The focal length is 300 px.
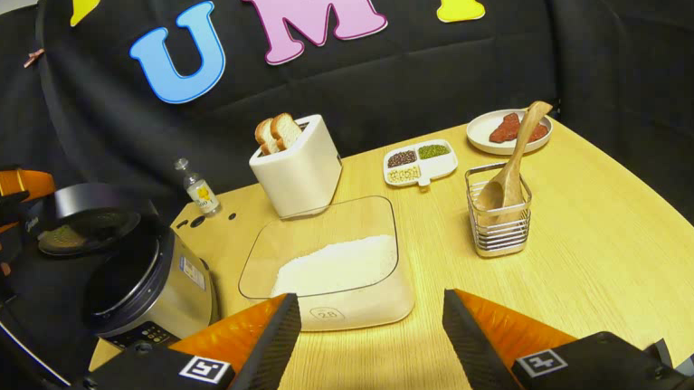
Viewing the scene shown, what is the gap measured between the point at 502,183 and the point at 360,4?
66.5cm

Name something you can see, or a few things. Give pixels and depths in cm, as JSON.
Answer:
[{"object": "table", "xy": [601, 262], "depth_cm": 25.2}]

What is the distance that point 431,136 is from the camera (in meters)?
0.721

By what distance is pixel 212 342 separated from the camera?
3.62 inches

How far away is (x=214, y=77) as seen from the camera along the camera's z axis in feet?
2.341

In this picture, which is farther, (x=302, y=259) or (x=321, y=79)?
(x=321, y=79)

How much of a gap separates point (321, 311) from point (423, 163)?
0.429 meters

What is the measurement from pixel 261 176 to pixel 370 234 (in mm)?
261

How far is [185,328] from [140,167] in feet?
2.524

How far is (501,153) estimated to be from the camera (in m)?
0.525

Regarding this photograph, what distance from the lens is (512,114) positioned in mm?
609

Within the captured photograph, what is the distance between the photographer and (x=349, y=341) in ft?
1.058

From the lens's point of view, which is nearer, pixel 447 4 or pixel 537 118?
pixel 537 118

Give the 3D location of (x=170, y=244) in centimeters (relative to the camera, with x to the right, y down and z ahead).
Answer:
(-27.3, 9.3, 38.1)

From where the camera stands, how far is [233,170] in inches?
35.04

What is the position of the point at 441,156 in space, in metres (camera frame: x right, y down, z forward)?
(0.206, -0.095, 0.606)

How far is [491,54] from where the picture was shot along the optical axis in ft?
2.333

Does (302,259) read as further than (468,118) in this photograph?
No
